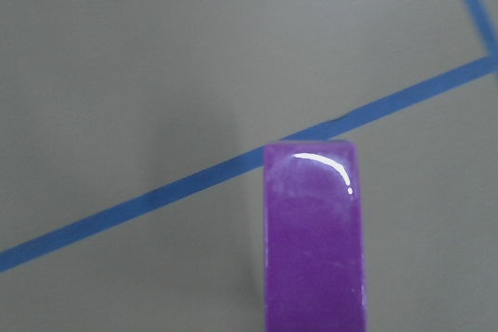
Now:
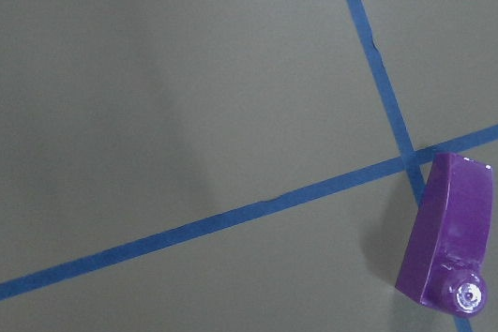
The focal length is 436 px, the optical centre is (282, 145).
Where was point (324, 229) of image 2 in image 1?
[471, 117]
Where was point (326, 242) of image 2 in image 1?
[475, 131]
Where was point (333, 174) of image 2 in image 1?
[476, 56]
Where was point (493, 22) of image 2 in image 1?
out of view
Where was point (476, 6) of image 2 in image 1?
out of view
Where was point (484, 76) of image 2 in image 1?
out of view
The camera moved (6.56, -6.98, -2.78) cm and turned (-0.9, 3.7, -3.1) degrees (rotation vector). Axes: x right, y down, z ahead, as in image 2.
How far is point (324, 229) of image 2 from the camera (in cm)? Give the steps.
Match in image 1: (471, 117)
Lens distortion: small
Without the rotation = (471, 117) rotated by (0.9, -3.7, 3.1) degrees = (440, 120)
Disparity in x = 440 - 324 = 116 px
Pixels from centre = 440 - 282 = 158 px
Depth = (focal length × move right - pixels from centre × move ahead) / disparity = (436 × 6.56 - 158 × (-2.78)) / 116 = (2860.16 - (-439.24)) / 116 = 3299.4 / 116 = 28.4 cm
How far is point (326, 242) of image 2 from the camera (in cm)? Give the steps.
Match in image 1: (475, 131)
Lens distortion: small
Without the rotation = (475, 131) rotated by (0.9, -3.7, 3.1) degrees = (443, 134)
Disparity in x = 443 - 326 = 117 px
Pixels from centre = 443 - 282 = 161 px
Depth = (focal length × move right - pixels from centre × move ahead) / disparity = (436 × 6.56 - 161 × (-2.78)) / 117 = (2860.16 - (-447.58)) / 117 = 3307.74 / 117 = 28.3 cm
